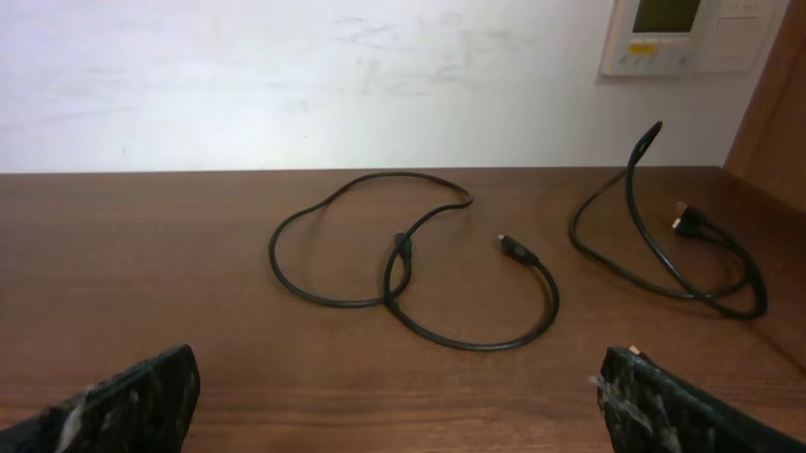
how far to the small plug at 516,251 from the fingertips
I need it in cm. Round it.
34cm.

